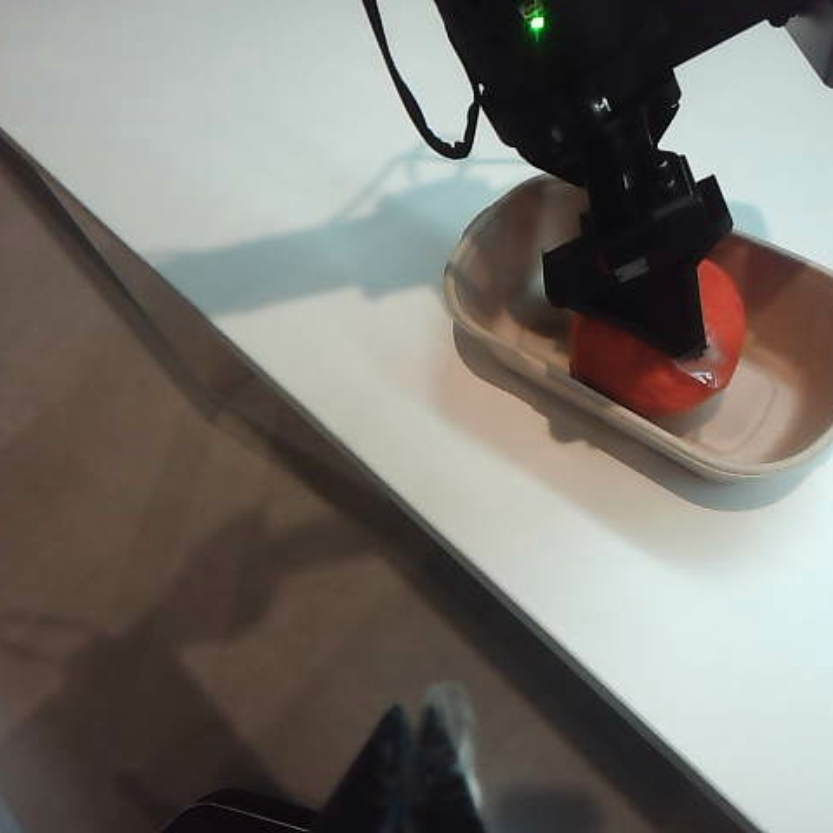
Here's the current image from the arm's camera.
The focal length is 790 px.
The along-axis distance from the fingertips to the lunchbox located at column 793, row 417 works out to ten inches.
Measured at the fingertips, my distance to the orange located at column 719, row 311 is eleven inches.
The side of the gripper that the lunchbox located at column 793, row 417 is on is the right.
